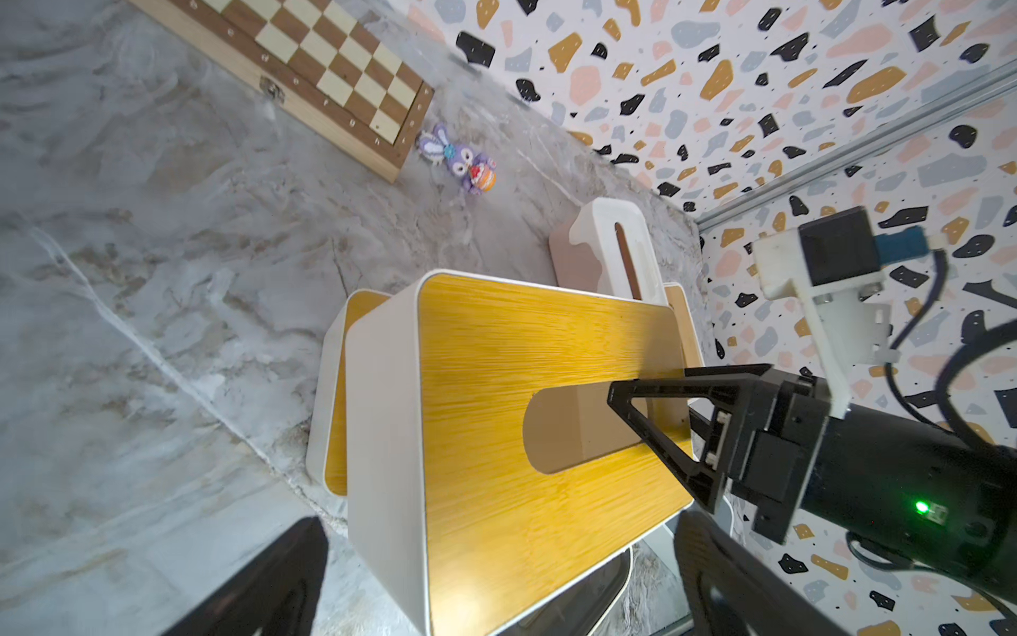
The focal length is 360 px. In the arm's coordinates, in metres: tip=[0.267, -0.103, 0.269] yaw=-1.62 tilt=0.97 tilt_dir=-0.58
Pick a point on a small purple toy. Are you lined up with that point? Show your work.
Small purple toy: pixel (458, 163)
Spot straight below the gripper: (439, 516)
Error right in the picture: about 0.097 m
Error up in the picture: about 0.325 m
Picture right, in the arm's axes = (cos(yaw), sin(yaw)) = (cos(-1.62), sin(-1.62)) = (-0.049, -0.999)
Picture up, in the arm's axes = (-sin(yaw), cos(yaw)) = (0.999, -0.049)
Move = error right * picture right + error up * picture up = 0.097 * (-0.049, -0.999) + 0.325 * (0.999, -0.049) = (0.320, -0.113) m
Target = tip + move = (0.267, -0.103) + (0.320, -0.113) = (0.587, -0.216) m
Distance to move = sqrt(0.320^2 + (-0.113)^2) = 0.339 m
Lined up (within 0.02 m)? 0.339 >= 0.02, so no
